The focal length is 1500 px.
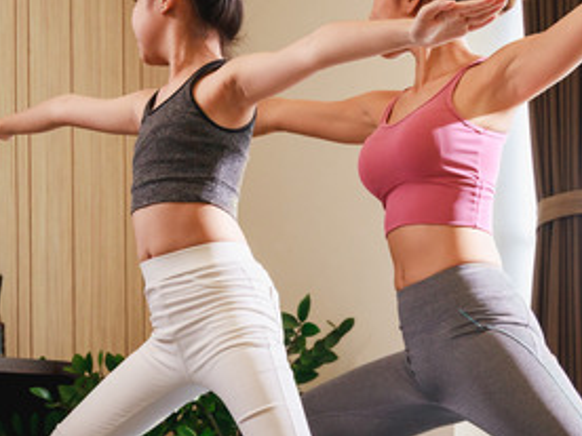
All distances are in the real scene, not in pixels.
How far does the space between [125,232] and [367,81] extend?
3.35 feet

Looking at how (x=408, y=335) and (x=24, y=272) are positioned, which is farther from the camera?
(x=24, y=272)

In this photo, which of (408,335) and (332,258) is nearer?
(408,335)

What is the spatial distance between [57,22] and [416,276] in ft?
8.76

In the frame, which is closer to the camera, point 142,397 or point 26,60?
point 142,397

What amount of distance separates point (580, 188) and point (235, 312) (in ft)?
6.98

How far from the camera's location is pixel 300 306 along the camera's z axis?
14.2ft

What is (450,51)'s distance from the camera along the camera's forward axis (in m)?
2.78

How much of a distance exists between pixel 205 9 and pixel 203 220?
0.38m

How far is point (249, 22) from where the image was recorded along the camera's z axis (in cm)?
500

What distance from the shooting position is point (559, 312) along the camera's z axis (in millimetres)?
4201

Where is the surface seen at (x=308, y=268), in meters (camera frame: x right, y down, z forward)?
(0.05, 0.16, 4.68)

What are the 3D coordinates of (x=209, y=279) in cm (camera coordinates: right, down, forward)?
(-13, 9, 232)

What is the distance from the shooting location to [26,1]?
15.8 ft

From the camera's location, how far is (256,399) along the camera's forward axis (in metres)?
2.24

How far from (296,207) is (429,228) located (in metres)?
2.21

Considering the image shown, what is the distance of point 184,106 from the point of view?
2383 mm

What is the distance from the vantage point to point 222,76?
7.60ft

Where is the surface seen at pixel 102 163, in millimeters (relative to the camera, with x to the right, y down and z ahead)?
(-629, -183, 4981)

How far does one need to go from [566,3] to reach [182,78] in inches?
84.5

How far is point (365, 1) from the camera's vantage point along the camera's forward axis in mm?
4593
